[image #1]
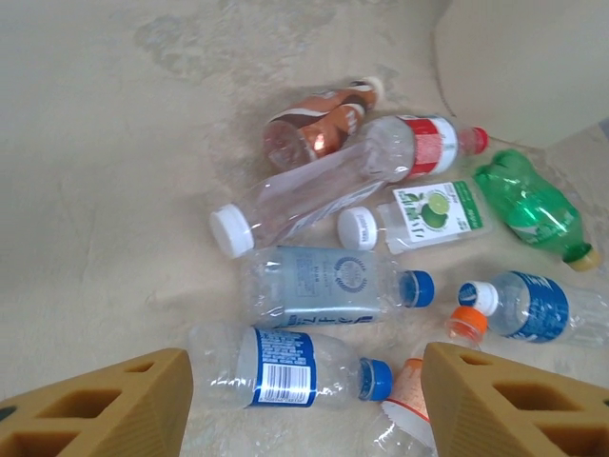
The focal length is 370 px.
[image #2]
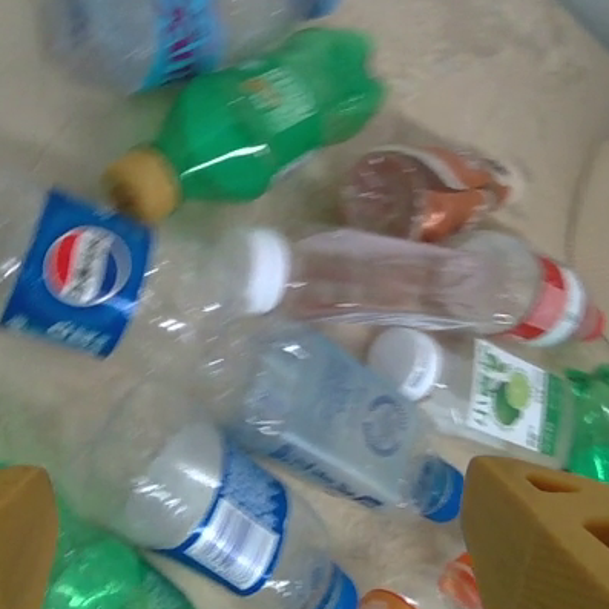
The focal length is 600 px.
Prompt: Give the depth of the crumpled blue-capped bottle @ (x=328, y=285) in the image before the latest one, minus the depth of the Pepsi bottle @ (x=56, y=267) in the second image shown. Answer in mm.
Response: 74 millimeters

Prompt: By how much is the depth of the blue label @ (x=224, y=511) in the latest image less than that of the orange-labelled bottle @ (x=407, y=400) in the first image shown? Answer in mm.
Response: 50 millimeters

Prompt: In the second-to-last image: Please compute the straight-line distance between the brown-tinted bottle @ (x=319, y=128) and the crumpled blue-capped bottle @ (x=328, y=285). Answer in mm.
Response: approximately 131 millimeters

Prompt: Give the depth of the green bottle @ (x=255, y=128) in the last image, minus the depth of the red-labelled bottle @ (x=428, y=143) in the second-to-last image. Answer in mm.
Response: -86 millimeters

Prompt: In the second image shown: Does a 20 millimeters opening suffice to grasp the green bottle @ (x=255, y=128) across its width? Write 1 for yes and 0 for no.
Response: 0

